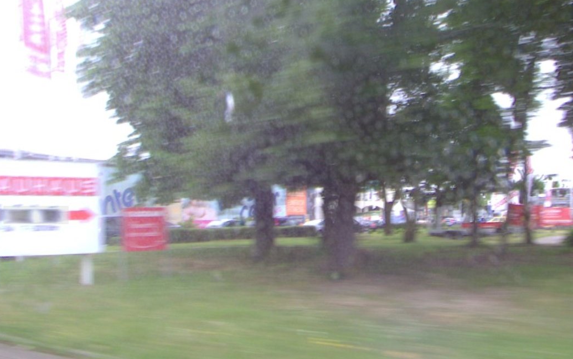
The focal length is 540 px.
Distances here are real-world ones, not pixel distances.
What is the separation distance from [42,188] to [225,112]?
471 centimetres

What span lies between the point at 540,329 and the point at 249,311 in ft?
13.2

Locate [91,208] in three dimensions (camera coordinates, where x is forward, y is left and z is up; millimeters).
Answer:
(12642, 4416, -651)

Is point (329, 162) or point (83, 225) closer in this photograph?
point (329, 162)

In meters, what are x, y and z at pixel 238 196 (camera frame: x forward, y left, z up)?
(10.39, 0.90, -0.31)

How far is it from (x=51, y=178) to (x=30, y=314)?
503 centimetres

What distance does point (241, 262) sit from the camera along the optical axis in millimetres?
16705

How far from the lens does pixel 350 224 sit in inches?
484

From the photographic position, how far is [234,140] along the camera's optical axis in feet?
32.1

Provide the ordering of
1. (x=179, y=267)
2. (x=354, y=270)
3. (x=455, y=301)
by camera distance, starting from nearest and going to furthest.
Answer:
(x=455, y=301) < (x=354, y=270) < (x=179, y=267)

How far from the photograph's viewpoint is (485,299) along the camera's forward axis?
380 inches

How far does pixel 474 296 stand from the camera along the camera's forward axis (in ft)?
33.3

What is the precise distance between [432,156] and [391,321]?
4.25 meters

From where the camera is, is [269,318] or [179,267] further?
[179,267]

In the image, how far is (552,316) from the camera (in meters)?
7.25

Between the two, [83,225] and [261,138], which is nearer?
[261,138]

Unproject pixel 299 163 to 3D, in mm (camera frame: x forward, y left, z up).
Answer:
(10611, -262, 291)

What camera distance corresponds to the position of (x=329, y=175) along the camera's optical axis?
10.4 metres

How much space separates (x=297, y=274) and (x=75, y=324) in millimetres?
6422

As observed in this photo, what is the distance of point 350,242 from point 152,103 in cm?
645

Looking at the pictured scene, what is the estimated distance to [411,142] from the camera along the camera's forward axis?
33.8ft

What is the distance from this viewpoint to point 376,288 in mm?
10898

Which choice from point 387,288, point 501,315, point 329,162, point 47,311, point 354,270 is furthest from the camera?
point 354,270
